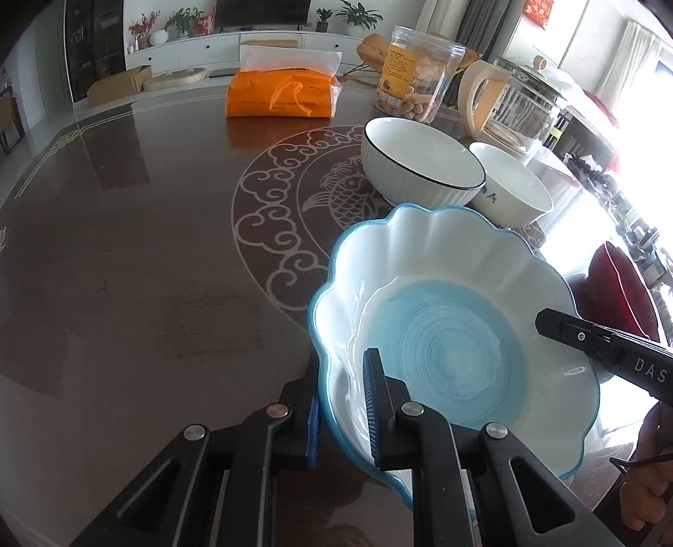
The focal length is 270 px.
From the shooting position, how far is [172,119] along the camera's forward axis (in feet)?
0.972

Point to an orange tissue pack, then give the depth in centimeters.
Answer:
[279,94], 29.3 centimeters

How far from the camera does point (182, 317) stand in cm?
15.4

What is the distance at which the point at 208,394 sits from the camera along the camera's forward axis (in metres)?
0.132

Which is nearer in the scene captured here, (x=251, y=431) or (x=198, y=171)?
(x=251, y=431)

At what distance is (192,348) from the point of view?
0.472 feet

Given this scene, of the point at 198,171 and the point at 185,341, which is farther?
the point at 198,171

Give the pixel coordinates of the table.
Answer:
[117, 248]

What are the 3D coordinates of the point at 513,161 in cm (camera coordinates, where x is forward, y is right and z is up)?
(26.8, 21.7, 14.3)

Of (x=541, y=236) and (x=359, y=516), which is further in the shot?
(x=541, y=236)

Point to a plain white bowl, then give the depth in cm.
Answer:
(512,184), 27.2 cm

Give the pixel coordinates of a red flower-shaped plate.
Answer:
(615, 288)

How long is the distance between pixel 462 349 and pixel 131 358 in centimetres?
21.0

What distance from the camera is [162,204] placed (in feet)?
0.666

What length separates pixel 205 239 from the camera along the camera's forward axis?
0.623 feet

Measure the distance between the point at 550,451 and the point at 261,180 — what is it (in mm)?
305

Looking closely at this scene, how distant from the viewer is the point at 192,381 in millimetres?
133

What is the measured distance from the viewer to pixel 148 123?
0.948 feet

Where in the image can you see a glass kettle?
(514, 101)

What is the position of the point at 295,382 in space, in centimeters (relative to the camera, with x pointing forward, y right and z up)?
(9.2, -1.5, -3.9)

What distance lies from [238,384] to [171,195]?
18.0cm

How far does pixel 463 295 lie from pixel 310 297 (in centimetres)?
10.4
